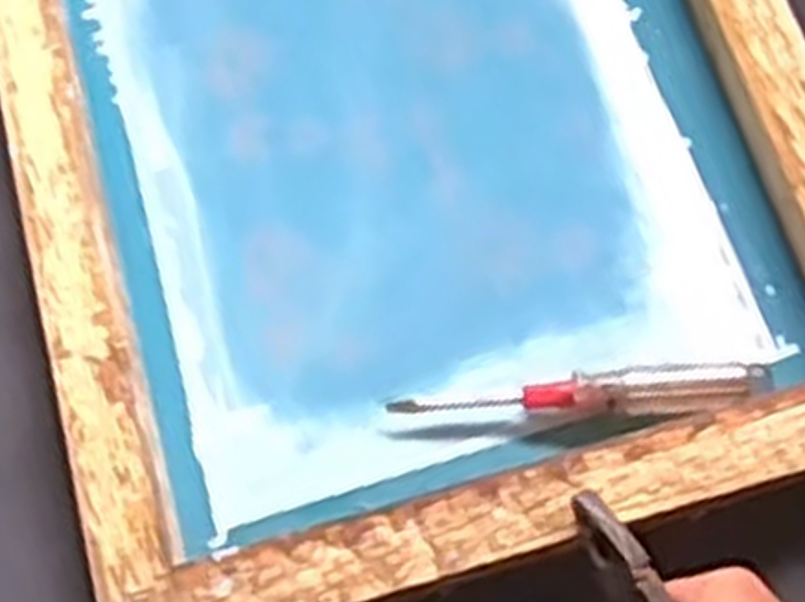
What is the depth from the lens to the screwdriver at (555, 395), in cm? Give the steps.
Edges: (386, 405), (766, 388)
Real size parallel to the image plane ≈ 17.1 cm
Size in pixels = √((766 - 386)² + (405 - 388)²) = 380 px
Focal length ≈ 1450 px
Distance from the camera = focal length · real size / size in pixels = 1450 · 17.1 / 380 = 65.3 cm
